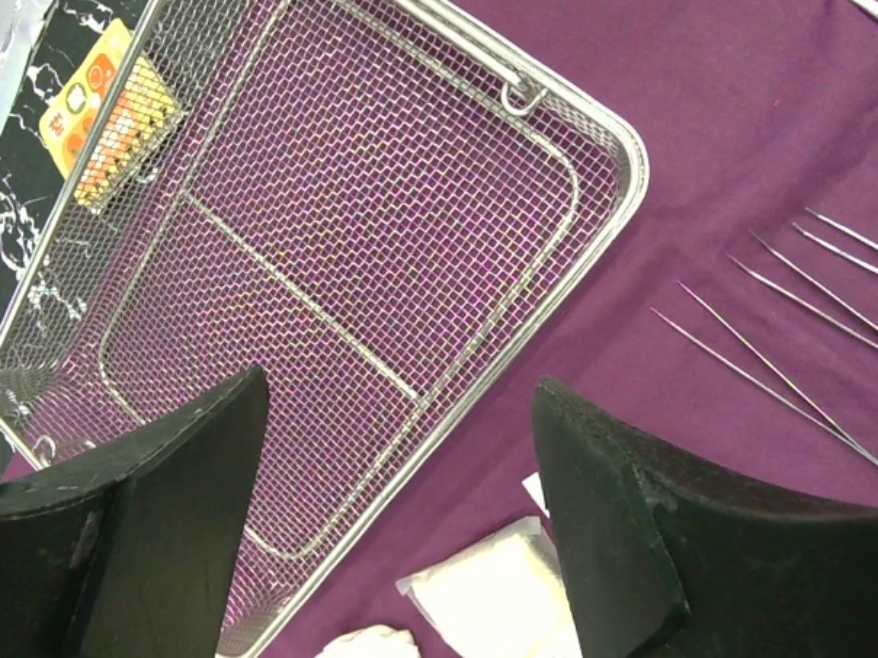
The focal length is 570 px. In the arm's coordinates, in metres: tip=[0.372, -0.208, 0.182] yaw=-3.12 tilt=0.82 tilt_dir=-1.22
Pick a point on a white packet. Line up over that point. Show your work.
White packet: pixel (494, 600)
Where the gripper would land: (503, 317)
Gap right in the picture ≈ 0.002 m
Gap up in the picture ≈ -0.152 m
Picture right, in the arm's axes = (cos(yaw), sin(yaw)) = (cos(-3.12), sin(-3.12)) = (-1.000, -0.022)
Picture up, in the arm's axes = (-sin(yaw), cos(yaw)) = (0.022, -1.000)
Move = gap right · picture right + gap up · picture up = 0.002 · (-1.000, -0.022) + (-0.152) · (0.022, -1.000) = (-0.005, 0.152) m
Target = tip + move = (0.372, -0.208) + (-0.005, 0.152) = (0.367, -0.056) m
Length of the move = √((-0.005)² + 0.152²) = 0.152 m
Already lined up (within 0.02 m)? 0.152 ≥ 0.02, so no
